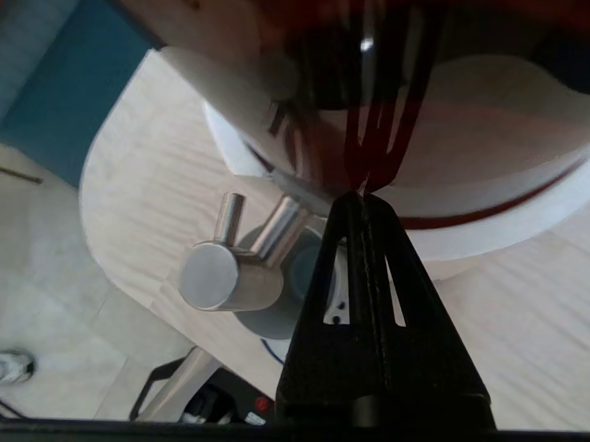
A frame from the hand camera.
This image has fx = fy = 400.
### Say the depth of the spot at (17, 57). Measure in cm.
98.5 centimeters

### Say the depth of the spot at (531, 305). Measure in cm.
34.3 centimeters

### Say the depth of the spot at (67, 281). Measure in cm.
144.5 centimeters

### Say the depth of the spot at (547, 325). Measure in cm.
33.7 centimeters

